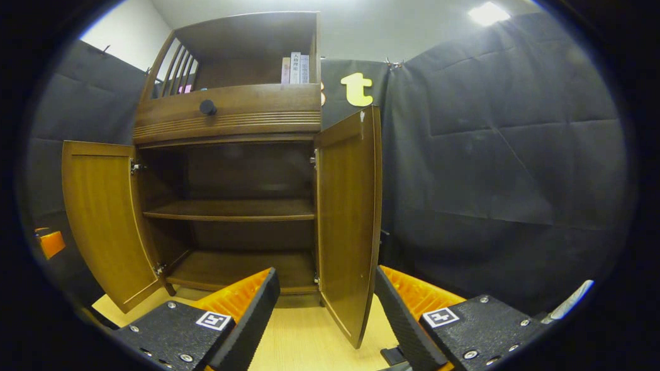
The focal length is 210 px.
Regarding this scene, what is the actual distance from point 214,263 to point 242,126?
1.921ft

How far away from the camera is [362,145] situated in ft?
0.86

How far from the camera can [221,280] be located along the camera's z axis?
515mm

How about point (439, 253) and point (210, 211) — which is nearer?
point (210, 211)

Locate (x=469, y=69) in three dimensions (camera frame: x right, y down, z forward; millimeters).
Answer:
(613, -562, 572)

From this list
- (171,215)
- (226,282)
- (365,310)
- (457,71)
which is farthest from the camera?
(457,71)

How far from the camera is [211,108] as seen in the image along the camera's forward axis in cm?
38.6

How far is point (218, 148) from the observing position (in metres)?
0.76

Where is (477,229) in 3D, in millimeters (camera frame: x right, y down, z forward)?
(547, 188, 583)

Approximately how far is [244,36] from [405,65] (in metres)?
0.95

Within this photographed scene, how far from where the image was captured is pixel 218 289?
472mm

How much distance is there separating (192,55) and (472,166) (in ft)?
4.47

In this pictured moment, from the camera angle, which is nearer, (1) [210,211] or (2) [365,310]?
(2) [365,310]

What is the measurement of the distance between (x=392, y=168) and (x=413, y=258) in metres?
0.56

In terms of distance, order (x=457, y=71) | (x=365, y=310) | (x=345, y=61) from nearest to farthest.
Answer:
1. (x=365, y=310)
2. (x=457, y=71)
3. (x=345, y=61)

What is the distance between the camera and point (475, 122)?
0.60 metres

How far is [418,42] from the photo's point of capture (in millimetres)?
1066

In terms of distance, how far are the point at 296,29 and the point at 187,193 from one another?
92.5cm

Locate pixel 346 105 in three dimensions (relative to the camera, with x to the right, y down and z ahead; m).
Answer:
(0.103, -0.553, 1.146)

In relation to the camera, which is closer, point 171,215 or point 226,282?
point 171,215

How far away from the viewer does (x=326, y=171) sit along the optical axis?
405mm

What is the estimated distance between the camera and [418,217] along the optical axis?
87.5cm

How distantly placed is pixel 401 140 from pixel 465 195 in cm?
51.5
